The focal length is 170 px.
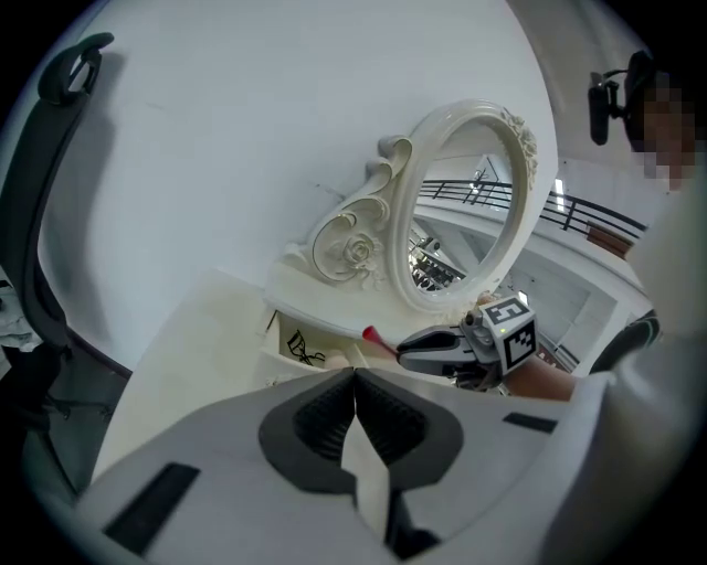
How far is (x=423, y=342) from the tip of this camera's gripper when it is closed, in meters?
0.18

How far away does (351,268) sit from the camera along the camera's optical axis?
1.139ft

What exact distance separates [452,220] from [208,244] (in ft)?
14.26

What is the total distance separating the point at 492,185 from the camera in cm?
306.4

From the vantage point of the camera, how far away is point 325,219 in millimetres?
294

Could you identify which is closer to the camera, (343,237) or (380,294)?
(343,237)

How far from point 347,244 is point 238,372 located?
271 mm

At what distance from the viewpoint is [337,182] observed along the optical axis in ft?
0.98

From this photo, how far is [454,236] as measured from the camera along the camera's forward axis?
12.351 feet

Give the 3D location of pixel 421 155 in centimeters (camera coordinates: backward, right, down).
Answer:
(-26.0, 13.2, -25.0)

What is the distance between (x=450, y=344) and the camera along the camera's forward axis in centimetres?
22.9

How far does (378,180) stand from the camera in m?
0.28

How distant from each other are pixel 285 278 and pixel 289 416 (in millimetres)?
248

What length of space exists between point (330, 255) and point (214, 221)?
0.25 metres

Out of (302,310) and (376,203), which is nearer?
(302,310)

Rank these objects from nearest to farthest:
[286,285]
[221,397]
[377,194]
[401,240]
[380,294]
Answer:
[221,397]
[286,285]
[377,194]
[401,240]
[380,294]

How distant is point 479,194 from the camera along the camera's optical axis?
3324 mm

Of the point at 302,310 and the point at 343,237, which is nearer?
the point at 302,310

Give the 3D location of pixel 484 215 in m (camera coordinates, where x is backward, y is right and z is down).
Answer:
(-2.700, 2.646, -1.382)

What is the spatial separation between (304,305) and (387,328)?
0.644ft

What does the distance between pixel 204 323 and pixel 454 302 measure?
65.4 centimetres

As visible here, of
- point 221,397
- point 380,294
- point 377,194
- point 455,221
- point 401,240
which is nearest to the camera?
point 221,397

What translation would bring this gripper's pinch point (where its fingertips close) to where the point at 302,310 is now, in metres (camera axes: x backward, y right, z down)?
(-0.112, -0.077, -0.017)

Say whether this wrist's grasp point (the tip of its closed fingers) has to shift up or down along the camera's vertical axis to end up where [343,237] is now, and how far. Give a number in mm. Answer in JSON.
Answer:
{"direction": "up", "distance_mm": 143}

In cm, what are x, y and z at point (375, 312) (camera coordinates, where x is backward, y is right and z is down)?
(-39.3, 5.3, 6.9)

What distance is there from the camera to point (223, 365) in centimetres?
17.0

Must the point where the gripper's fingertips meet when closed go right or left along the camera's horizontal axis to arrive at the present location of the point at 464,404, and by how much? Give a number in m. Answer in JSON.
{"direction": "right", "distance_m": 0.035}
